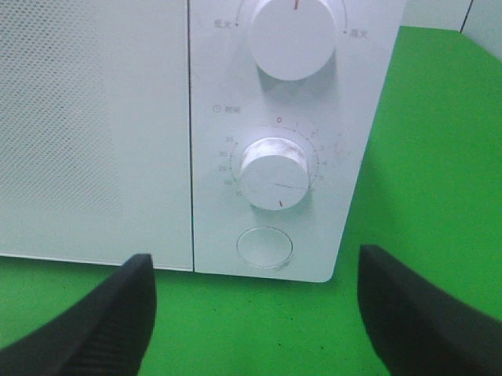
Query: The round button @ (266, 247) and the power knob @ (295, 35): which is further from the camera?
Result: the round button
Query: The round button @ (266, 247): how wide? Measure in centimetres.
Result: about 3.5 cm
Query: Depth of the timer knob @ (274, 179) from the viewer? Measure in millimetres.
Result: about 201 mm
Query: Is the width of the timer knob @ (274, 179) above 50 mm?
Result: no
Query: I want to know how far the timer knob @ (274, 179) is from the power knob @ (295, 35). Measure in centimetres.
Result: about 7.2 cm
